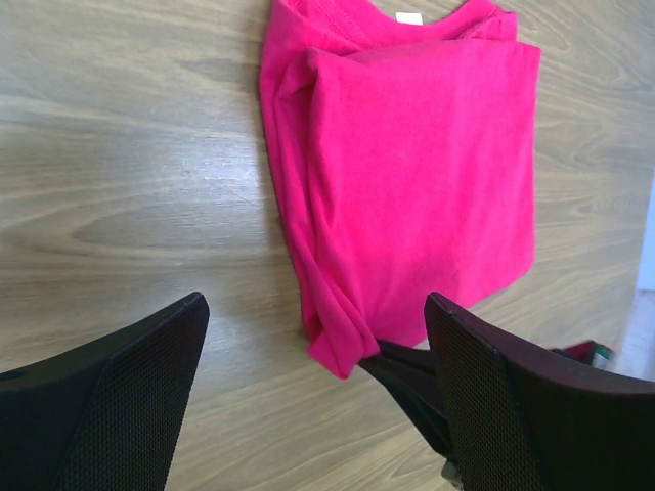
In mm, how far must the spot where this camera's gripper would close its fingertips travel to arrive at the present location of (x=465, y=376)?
62

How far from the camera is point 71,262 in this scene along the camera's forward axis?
0.545ft

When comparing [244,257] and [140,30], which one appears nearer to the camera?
[140,30]

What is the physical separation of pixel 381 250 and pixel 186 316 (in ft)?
0.46

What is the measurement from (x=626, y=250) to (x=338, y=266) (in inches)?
22.99

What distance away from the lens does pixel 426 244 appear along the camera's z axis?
266mm

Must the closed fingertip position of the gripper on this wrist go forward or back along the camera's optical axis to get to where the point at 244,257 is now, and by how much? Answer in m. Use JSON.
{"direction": "forward", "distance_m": 0.065}

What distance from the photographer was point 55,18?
0.496 ft

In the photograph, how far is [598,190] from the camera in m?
0.50

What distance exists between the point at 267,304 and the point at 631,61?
22.55 inches

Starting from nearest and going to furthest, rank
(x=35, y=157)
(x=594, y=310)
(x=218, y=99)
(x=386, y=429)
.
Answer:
(x=35, y=157) → (x=218, y=99) → (x=386, y=429) → (x=594, y=310)

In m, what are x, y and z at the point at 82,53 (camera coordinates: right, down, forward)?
(-0.099, -0.078, 0.158)

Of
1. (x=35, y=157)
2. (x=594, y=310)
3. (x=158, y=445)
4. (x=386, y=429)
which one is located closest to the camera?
(x=158, y=445)

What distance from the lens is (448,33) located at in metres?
0.28

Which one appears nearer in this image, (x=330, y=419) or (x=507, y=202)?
(x=330, y=419)

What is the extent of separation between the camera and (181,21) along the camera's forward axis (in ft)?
0.58

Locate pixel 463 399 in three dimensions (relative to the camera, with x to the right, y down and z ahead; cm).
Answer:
(3.6, 4.0, 10.7)

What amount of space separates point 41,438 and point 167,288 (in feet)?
0.43

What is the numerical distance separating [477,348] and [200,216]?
5.79 inches

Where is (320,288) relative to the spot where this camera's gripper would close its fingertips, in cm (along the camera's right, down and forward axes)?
(0.1, 0.3, 7.4)

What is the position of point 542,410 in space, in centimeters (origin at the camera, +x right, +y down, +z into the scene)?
(3.5, 2.7, 6.6)

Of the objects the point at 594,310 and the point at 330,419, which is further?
the point at 594,310

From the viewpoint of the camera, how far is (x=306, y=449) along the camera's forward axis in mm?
262

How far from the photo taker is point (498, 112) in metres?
0.30

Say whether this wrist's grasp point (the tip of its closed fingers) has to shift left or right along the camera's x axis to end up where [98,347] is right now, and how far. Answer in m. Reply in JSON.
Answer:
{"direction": "left", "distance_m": 0.047}

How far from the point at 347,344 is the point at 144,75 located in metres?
0.17

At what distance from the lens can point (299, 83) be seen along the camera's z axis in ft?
0.66
